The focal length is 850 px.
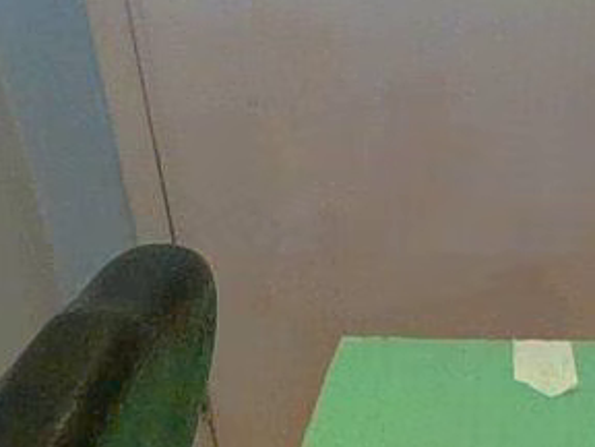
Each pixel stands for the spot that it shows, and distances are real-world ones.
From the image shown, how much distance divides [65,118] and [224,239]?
190mm

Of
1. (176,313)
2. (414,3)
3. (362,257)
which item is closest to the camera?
(176,313)

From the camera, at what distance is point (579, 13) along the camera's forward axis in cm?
74.6

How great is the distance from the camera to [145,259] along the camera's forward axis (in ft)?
0.323

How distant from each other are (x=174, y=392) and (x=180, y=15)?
0.714 metres

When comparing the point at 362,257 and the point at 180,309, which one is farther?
the point at 362,257

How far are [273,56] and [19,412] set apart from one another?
73.0 cm

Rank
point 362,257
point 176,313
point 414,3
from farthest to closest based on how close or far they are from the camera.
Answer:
point 362,257 > point 414,3 > point 176,313

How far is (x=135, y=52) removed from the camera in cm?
77.8

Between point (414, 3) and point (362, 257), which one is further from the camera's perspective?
point (362, 257)

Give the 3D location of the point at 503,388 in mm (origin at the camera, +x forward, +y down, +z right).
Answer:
(426, 85, 106)

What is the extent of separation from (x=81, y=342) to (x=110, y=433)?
11mm

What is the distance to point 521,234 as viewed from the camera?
0.857 meters

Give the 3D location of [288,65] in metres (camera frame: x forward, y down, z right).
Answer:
(0.782, -0.145, -0.008)

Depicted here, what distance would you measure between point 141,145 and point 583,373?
514 mm

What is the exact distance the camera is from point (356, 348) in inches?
18.68

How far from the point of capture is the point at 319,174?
83.2 centimetres

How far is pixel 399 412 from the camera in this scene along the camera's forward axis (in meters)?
0.423

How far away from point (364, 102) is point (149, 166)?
0.706ft

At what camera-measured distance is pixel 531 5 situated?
0.743 m

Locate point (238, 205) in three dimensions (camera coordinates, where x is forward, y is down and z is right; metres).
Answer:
(0.850, -0.016, -0.057)

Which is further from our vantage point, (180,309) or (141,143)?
(141,143)

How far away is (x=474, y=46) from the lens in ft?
2.509
